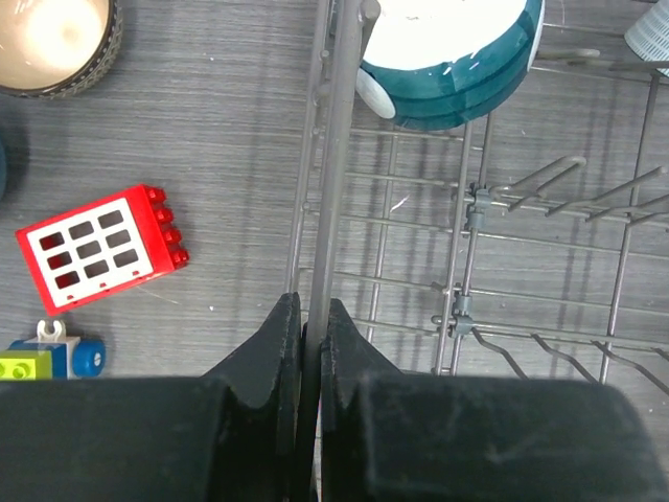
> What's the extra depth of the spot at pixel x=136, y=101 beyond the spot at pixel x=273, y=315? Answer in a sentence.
The additional distance from the camera to the spot at pixel x=136, y=101, beyond the spot at pixel x=273, y=315, is 20.8 cm.
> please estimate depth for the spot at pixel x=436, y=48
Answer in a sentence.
From where the picture was taken, the spot at pixel x=436, y=48 is about 22.3 cm away.
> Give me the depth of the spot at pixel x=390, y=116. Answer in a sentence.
From the viewpoint of this photo, the spot at pixel x=390, y=116 is 25.8 cm away.
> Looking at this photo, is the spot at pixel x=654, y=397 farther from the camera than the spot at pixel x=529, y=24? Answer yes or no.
yes
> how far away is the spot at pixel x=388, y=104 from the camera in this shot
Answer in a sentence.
The camera sees the spot at pixel x=388, y=104 at a depth of 24.9 cm.
